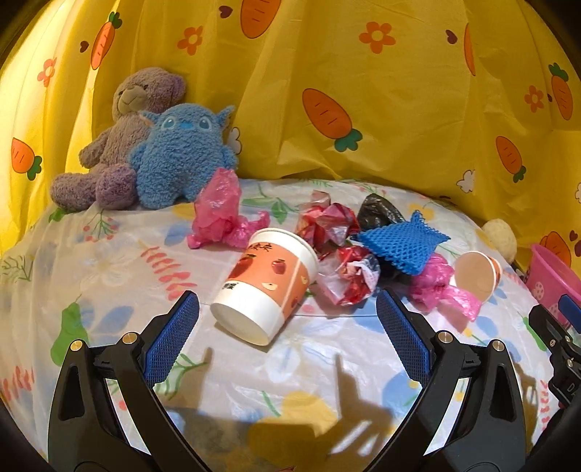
Estimate depth: the point at x=170, y=209. Tell me briefly.
Approximately 319 mm.
Estimate depth: the point at x=119, y=202. Tell me briefly.
Approximately 291 mm.
Estimate depth: the point at x=128, y=247. Tell me briefly.
Approximately 238 mm.
